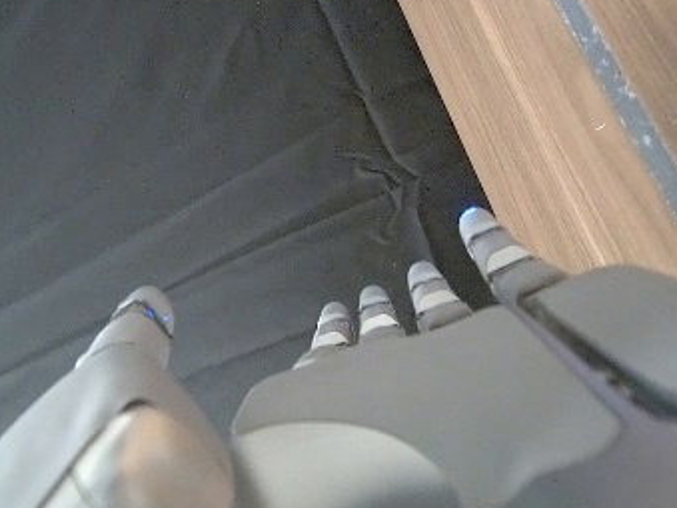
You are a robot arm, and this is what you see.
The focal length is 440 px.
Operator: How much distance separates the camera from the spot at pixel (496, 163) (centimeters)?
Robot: Approx. 41.3 cm
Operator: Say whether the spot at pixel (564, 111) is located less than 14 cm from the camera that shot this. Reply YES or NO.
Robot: NO
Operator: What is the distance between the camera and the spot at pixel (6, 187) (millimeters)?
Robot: Approx. 557 mm
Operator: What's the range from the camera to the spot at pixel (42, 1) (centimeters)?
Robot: Approx. 60.2 cm
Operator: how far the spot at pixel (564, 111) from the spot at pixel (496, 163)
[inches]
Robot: Approx. 5.0 in
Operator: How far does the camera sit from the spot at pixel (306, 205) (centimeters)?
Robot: Approx. 48.8 cm
